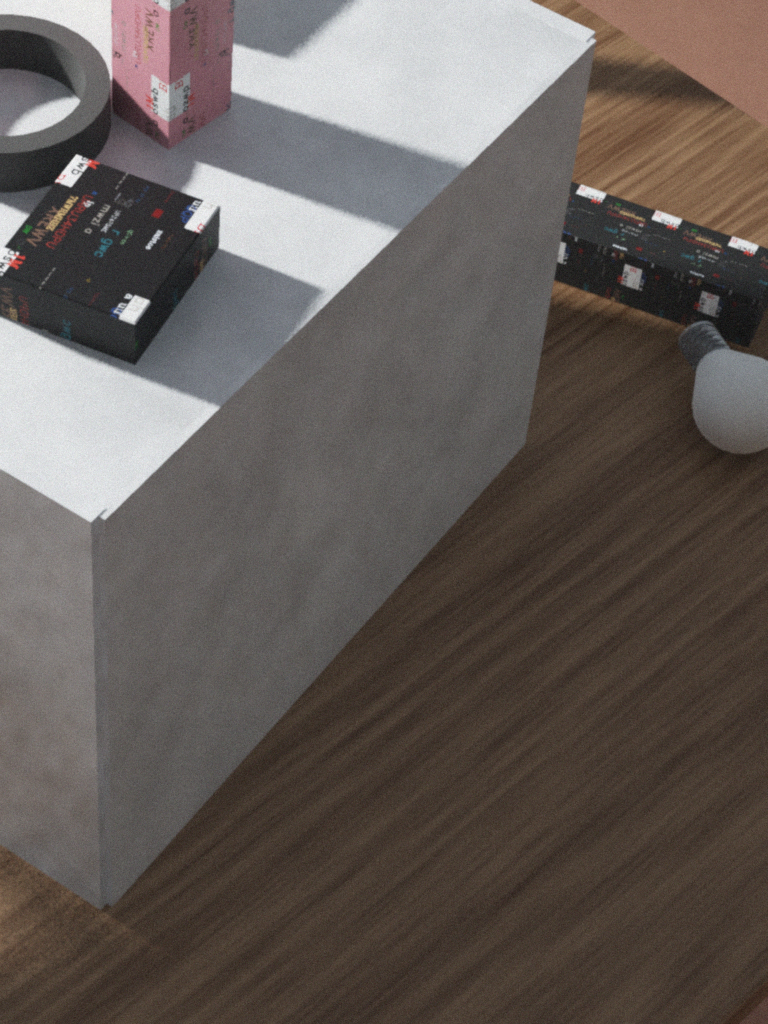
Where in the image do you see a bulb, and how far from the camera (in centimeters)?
[727,391], 144.3 centimeters

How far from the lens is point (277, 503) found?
1176 mm

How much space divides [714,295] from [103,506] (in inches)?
23.85

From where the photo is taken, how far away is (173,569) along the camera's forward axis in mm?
1106

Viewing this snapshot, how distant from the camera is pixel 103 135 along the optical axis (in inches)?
45.60

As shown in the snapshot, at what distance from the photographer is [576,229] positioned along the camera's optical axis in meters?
1.536

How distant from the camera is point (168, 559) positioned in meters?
1.095

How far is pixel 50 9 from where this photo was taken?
4.025 ft

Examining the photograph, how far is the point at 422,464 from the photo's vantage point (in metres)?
1.331

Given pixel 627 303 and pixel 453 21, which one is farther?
pixel 627 303

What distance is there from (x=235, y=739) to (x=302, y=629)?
2.64 inches

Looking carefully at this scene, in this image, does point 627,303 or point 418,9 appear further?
point 627,303

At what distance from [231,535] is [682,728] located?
12.89 inches

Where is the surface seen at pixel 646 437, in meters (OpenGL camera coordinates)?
(0.158, 0.045, -1.486)

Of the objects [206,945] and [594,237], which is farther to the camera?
[594,237]

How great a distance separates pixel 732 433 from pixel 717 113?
32.8cm

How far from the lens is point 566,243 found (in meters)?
1.540

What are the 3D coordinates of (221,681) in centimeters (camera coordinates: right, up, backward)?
(-8.1, -8.4, -122.8)
